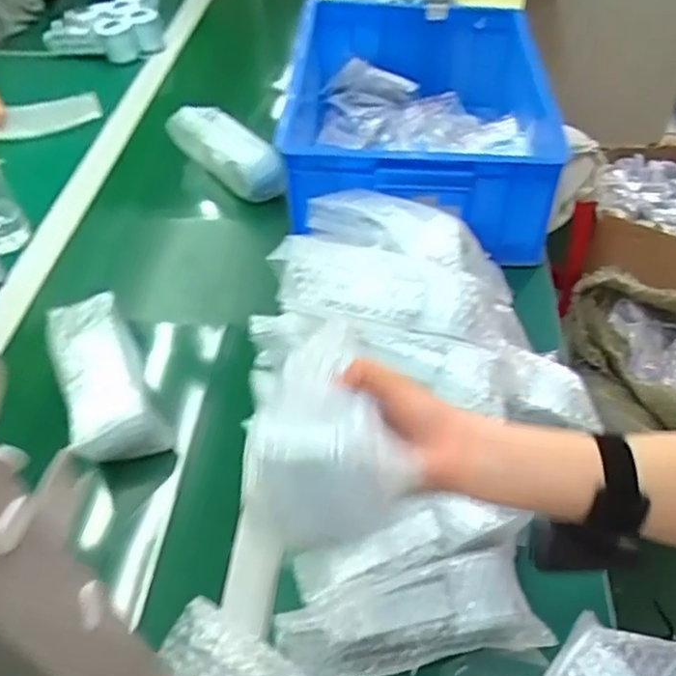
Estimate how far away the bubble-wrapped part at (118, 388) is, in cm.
68.2
